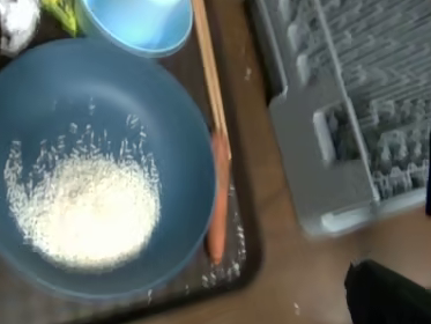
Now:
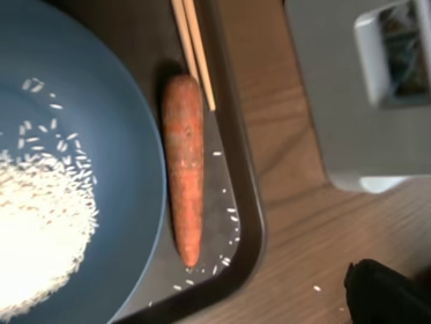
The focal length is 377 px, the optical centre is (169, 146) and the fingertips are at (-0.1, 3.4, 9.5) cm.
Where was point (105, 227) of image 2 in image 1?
[167, 217]
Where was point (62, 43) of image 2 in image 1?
[162, 94]
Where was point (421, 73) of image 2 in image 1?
[351, 143]
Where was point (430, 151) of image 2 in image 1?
[361, 187]
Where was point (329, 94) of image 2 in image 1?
[298, 162]
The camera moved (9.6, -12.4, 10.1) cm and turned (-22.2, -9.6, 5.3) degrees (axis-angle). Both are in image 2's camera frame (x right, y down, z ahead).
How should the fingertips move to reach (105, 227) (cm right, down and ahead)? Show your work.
Same point in image 1: (167, 217)
Lens distortion: small
Corrected for the turn = (167, 217) rotated by (22.2, 9.6, -5.3) degrees = (231, 66)
Disparity in y = 66 - 227 = -161 px
Pixels from centre = 66 - 146 = -80 px
Depth = (focal length · move down - pixels from centre · move ahead) / disparity = (377 · (-12.4) - (-80) · 10.1) / (-161) = (-4674.8 - (-808)) / (-161) = -3866.8 / (-161) = 24.0 cm
Right of the camera = (x - centre x) · depth / focal length = (105 - 169) · 24.0 / 377 = -4.1 cm
Down from the camera = (y - centre y) · depth / focal length = (227 - 146) · 24.0 / 377 = 5.2 cm
From the fingertips = (right, down, depth) - fingertips = (-4.1, 5.2, 24.0) - (-0.1, 3.4, 9.5) = (-4.0, 1.8, 14.5) cm
Between the fingers? no
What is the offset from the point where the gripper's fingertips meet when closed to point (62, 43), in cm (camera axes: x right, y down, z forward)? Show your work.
Same point in image 1: (162, 94)
Lens distortion: small
Corrected for the turn = (162, 94) rotated by (22.2, 9.6, -5.3) degrees = (217, -76)
Disparity in x = 217 - 62 = 155 px
Pixels from centre = 217 - 169 = 48 px
Depth = (focal length · move right - pixels from centre · move ahead) / disparity = (377 · 9.6 - 48 · 10.1) / 155 = (3619.2 - 484.8) / 155 = 3134.4 / 155 = 20.2 cm
Right of the camera = (x - centre x) · depth / focal length = (62 - 169) · 20.2 / 377 = -5.7 cm
Down from the camera = (y - centre y) · depth / focal length = (43 - 146) · 20.2 / 377 = -5.5 cm
From the fingertips = (right, down, depth) - fingertips = (-5.7, -5.5, 20.2) - (-0.1, 3.4, 9.5) = (-5.6, -8.9, 10.7) cm
Between the fingers? no
